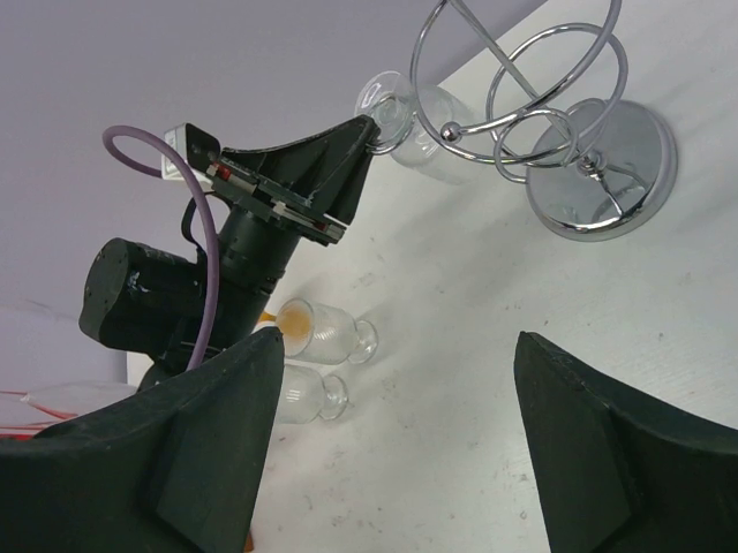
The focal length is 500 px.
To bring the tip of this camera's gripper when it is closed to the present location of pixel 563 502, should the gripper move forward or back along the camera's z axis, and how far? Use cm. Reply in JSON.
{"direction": "back", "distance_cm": 4.8}

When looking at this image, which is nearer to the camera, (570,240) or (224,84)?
(570,240)

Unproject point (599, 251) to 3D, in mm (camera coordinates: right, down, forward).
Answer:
(226, -24, 475)

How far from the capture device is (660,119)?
0.467 m

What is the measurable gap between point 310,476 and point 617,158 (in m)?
0.516

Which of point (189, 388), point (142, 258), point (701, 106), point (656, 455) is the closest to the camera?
point (656, 455)

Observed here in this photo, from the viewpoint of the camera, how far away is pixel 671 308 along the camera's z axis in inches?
16.59

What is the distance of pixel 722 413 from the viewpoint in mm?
378

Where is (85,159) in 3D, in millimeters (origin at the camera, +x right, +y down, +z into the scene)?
(-360, -150, 664)

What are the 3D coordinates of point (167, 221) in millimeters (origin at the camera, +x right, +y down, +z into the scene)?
(-314, -86, 810)

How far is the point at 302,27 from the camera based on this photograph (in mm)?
570

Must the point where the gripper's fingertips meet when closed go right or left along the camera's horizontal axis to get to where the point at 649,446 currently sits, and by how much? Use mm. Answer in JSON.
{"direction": "right", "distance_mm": 30}

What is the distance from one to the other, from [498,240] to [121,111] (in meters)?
0.470

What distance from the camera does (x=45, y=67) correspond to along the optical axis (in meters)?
0.547

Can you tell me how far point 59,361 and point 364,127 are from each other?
82.9 cm

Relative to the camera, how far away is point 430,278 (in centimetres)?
59.7

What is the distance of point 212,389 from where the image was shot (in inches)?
3.84

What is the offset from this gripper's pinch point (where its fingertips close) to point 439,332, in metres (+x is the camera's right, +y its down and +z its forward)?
(0.074, 0.046, 0.422)

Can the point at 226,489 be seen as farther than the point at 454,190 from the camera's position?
No

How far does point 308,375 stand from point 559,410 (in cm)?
50.7

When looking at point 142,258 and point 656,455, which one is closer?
point 656,455

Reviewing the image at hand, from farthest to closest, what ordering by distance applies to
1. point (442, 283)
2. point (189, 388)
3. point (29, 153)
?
point (29, 153)
point (442, 283)
point (189, 388)

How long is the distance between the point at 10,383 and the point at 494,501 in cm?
79.9

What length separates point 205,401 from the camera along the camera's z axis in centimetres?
9.4

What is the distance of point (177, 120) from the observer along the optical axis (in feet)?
2.118

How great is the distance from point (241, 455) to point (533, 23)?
636 millimetres

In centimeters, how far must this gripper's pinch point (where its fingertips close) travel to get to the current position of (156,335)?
25.7
